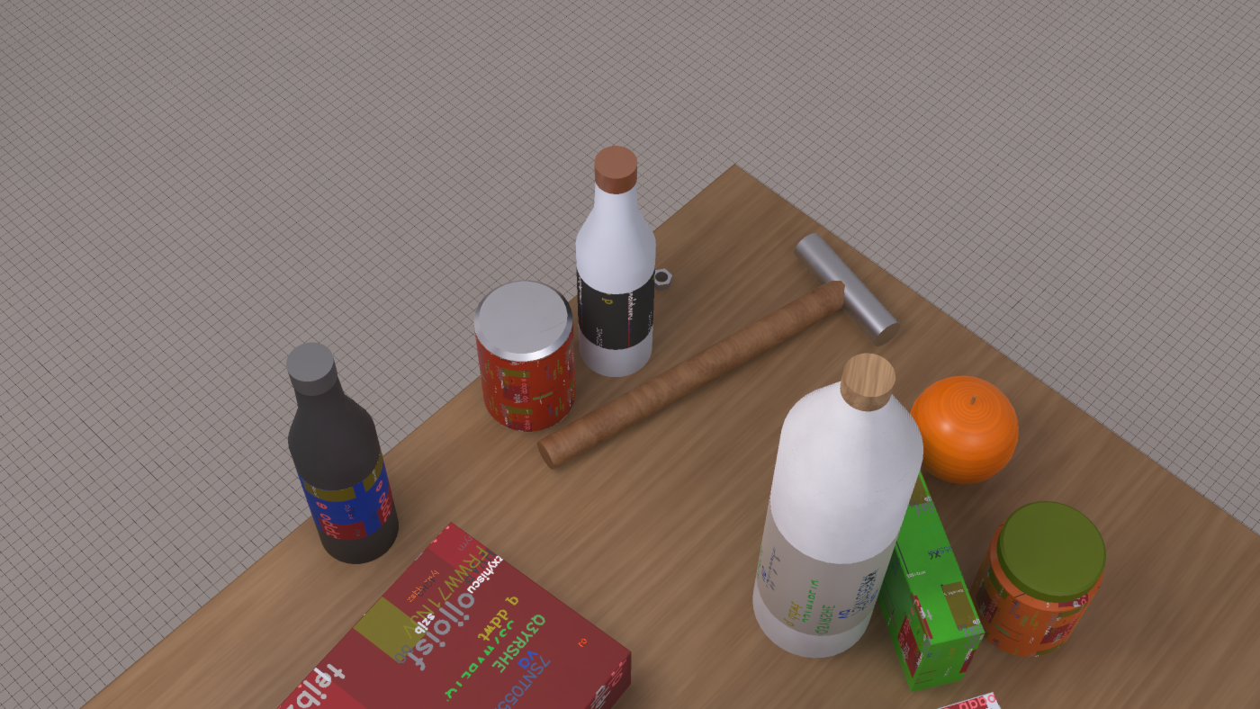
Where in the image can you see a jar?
[1038,578]

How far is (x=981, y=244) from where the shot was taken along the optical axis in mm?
2306

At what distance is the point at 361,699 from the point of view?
41.19 inches

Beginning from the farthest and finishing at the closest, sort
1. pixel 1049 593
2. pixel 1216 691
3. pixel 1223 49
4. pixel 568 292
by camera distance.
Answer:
1. pixel 1223 49
2. pixel 568 292
3. pixel 1216 691
4. pixel 1049 593

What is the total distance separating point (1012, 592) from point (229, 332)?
1426mm

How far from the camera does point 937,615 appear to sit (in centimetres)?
105.5

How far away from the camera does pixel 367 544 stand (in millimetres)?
1147

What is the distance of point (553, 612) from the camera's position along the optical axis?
108.2 centimetres

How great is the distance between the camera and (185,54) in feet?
8.221

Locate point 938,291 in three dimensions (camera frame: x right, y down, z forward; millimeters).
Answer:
(447, -91, 2257)

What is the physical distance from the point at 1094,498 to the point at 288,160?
153.0cm

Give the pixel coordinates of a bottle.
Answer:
(616, 271)

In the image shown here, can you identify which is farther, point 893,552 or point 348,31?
point 348,31

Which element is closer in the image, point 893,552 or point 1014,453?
point 893,552

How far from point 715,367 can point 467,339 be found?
1.007m

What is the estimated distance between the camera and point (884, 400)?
0.895m

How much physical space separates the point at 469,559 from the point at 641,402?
200 mm

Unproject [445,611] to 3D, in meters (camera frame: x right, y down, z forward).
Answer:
(-0.128, 0.179, 1.082)

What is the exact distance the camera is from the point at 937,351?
1.279 meters
